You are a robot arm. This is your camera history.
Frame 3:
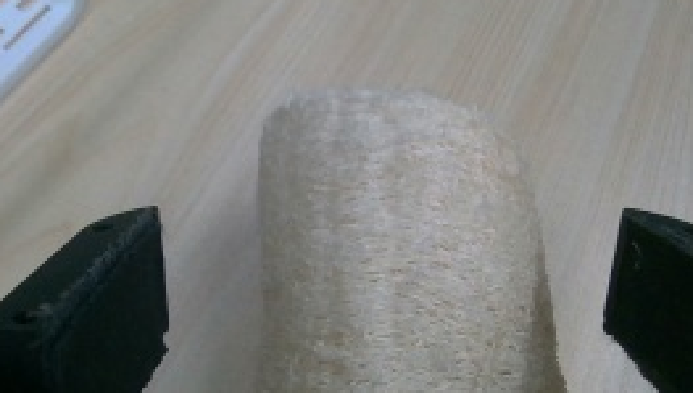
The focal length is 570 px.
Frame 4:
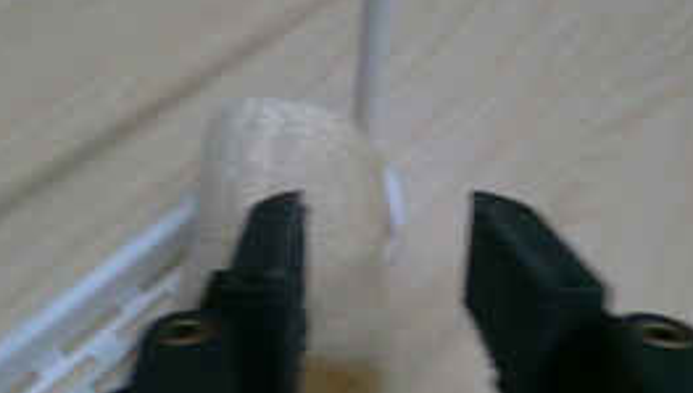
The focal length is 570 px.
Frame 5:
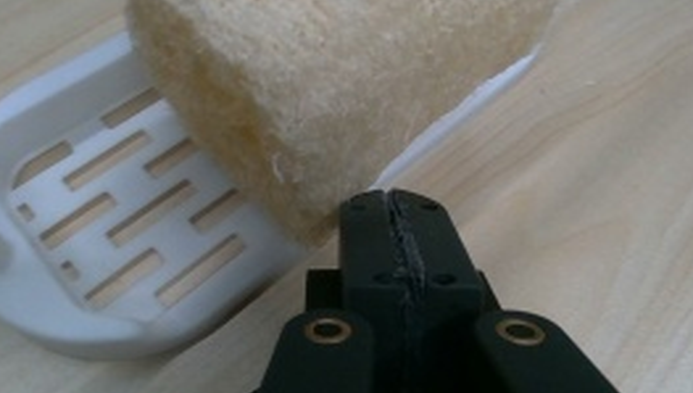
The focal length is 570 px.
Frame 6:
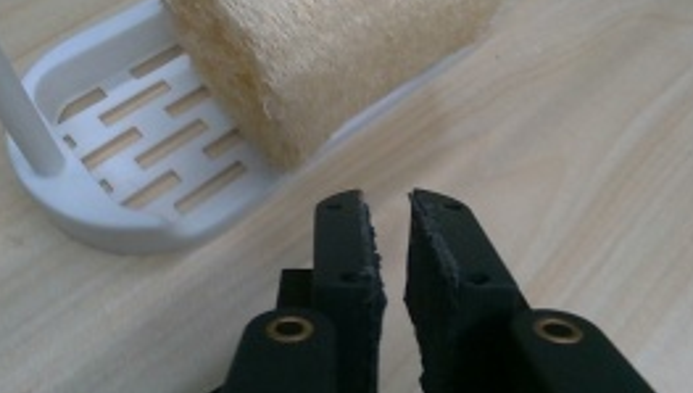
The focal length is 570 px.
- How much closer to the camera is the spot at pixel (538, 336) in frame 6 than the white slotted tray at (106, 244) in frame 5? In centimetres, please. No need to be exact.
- 5 cm
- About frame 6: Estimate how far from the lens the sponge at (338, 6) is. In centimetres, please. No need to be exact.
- 12 cm
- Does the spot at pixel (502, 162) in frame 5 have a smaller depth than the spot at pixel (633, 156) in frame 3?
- yes
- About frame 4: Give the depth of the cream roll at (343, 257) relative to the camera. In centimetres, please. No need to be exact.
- 15 cm
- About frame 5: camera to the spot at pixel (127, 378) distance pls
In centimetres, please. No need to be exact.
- 11 cm
